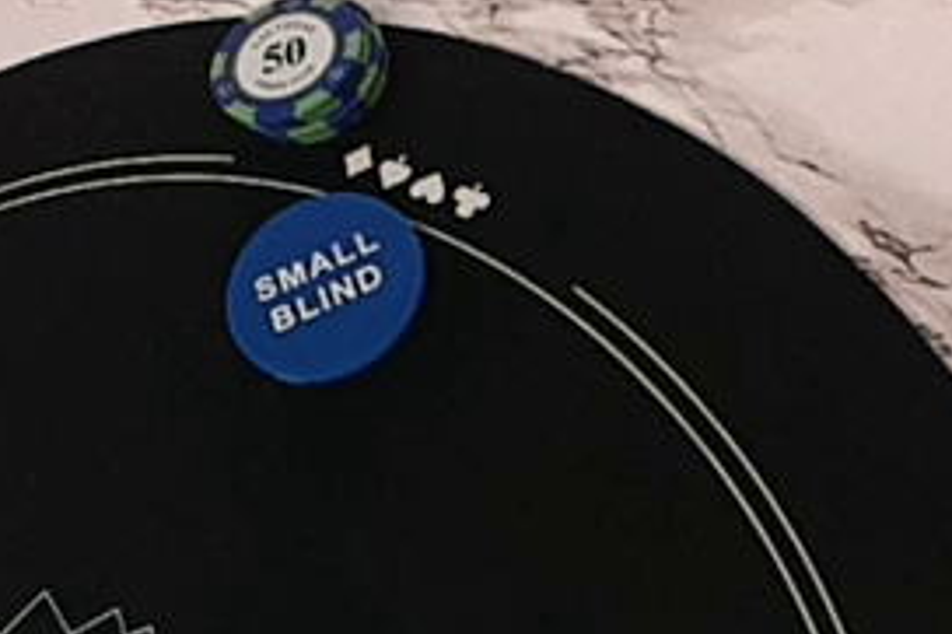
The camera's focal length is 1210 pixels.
**Question:** Which half of the photo could you skip when looking for the striped chip near (x=302, y=71), left or right?
**Answer:** right

**Question:** Looking from the bottom of the picture upward, is the blue small-blind disc seen earlier than the striped chip near (x=302, y=71)?
**Answer:** yes

